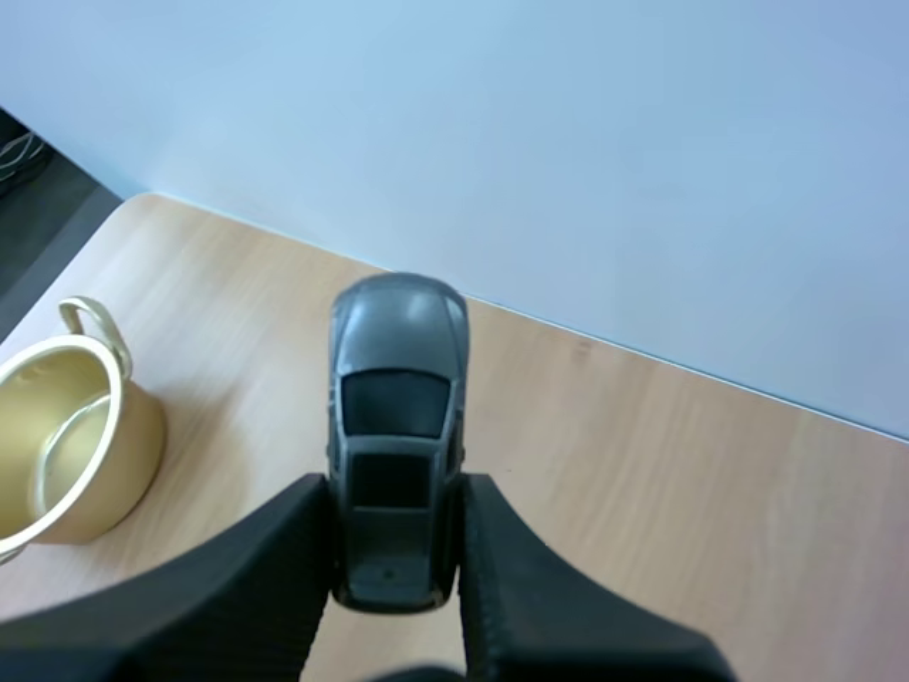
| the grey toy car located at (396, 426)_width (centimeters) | 2.4 |
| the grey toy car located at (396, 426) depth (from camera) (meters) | 0.098 |
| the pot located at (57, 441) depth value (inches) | 17.9 |
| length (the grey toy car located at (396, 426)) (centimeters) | 6.6 |
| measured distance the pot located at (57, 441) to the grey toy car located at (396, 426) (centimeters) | 48.6 |
